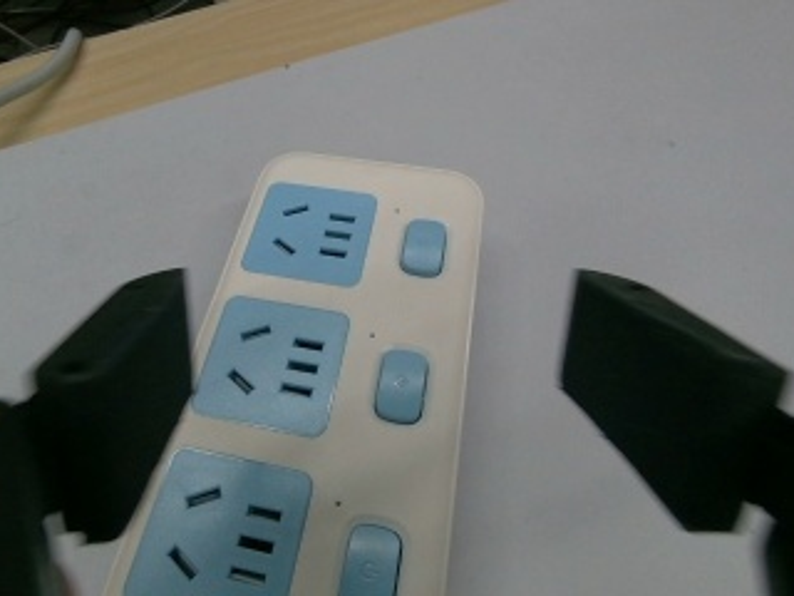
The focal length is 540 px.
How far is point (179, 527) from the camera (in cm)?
11.7
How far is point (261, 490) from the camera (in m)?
0.12
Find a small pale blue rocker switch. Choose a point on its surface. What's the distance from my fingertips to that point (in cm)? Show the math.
Where the fingertips would meet: pixel (386, 334), depth ~ 11.4 cm
Small pale blue rocker switch: pixel (403, 383), depth ~ 13.1 cm
Ahead = object depth - fingertip depth = 13.1 - 11.4 = 1.7 cm
Right of the fingertips ~ 0.6 cm
Down from the fingertips ~ 1.3 cm
Straight-line distance = sqrt(ahead**2 + right**2 + down**2) = sqrt(1.7**2 + 0.6**2 + 1.3**2) = 2.2 cm
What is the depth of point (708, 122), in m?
0.21
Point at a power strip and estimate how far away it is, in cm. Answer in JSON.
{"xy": [328, 383], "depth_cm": 13.2}
